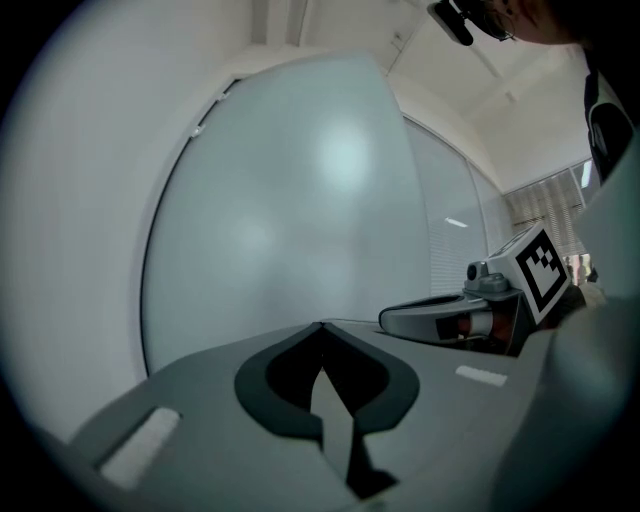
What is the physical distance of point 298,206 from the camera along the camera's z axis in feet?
1.852

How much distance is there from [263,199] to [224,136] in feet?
1.306

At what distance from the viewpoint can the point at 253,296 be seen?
18.86 inches

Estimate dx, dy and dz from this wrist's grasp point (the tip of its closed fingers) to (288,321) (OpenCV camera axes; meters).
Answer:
(-0.119, 0.184, 0.387)

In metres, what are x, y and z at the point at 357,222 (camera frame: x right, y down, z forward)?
(0.155, -0.131, 0.613)

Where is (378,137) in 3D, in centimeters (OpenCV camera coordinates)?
(32.8, -65.7, 69.7)

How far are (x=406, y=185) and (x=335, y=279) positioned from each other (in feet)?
2.051

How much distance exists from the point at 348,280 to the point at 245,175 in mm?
583

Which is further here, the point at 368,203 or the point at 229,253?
the point at 368,203

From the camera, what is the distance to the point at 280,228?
53.6 cm

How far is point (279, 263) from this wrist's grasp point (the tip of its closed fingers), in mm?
436

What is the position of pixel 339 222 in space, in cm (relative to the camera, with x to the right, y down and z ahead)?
(7.7, -12.7, 59.7)

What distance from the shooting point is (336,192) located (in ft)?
2.010

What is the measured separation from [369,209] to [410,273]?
1.144 feet

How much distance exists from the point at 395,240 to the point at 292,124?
29.45 inches

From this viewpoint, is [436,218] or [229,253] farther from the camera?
[436,218]

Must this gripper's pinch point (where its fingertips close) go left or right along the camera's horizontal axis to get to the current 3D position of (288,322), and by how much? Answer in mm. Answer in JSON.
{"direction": "left", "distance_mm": 119}

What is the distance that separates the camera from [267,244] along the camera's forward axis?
0.516 m

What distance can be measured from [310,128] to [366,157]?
317 mm

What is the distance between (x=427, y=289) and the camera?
2.154 feet

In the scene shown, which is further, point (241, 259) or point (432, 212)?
point (432, 212)

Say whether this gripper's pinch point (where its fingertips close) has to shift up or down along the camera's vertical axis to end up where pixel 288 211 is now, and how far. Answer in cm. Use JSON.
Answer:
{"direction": "up", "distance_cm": 21.4}

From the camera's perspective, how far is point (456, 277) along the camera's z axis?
74.1 centimetres

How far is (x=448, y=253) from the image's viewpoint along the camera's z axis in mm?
735

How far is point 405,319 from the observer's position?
0.408ft
